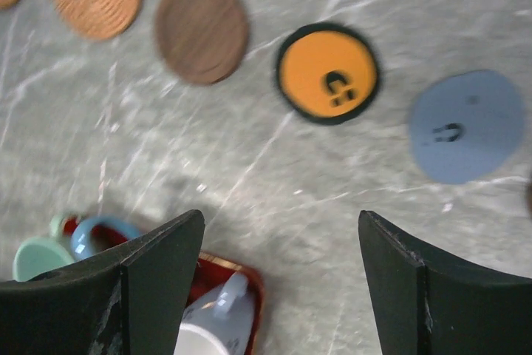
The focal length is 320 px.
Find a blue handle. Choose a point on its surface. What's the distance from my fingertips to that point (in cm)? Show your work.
Where the fingertips would meet: at (280, 216), depth ≈ 14.9 cm
Blue handle: at (233, 291), depth ≈ 25.9 cm
Ahead = object depth - fingertip depth = 25.9 - 14.9 = 11.0 cm
Right of the fingertips ≈ -4.2 cm
Down from the fingertips ≈ 7.5 cm
Distance = √(ahead² + right² + down²) = √(11.0² + (-4.2)² + 7.5²) = 14.0 cm
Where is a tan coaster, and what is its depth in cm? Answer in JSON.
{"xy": [100, 18], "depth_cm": 30.0}
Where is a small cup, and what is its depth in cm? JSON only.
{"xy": [43, 255], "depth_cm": 31.9}
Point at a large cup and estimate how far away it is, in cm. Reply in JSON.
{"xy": [218, 318], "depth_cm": 26.1}
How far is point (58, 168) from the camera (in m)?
0.36
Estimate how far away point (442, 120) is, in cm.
25.4
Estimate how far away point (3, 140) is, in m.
0.37
